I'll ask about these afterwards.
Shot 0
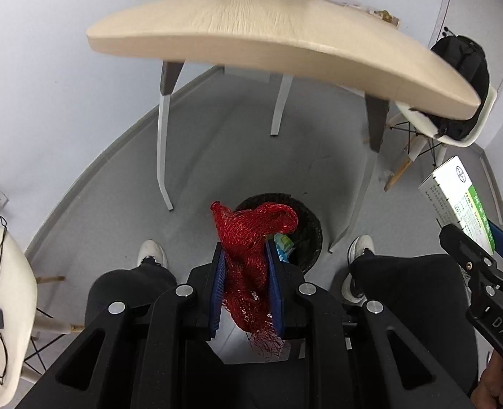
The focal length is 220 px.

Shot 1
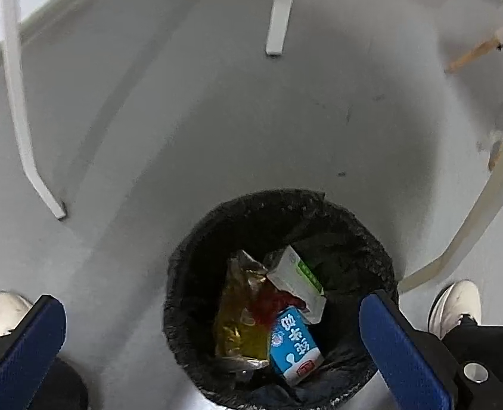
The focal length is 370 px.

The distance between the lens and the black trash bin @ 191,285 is 39cm.
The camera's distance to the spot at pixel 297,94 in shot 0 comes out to 142cm.
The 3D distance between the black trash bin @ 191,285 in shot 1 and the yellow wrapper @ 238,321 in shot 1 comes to 10cm.
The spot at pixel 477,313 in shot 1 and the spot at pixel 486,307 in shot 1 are 13cm apart.
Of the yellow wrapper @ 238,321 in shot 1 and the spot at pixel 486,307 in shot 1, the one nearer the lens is the yellow wrapper @ 238,321 in shot 1.
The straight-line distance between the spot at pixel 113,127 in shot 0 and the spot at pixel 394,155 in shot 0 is 164cm.
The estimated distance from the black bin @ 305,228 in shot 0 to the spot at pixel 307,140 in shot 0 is 68cm.
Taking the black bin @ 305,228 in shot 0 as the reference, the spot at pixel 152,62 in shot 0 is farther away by 29cm.
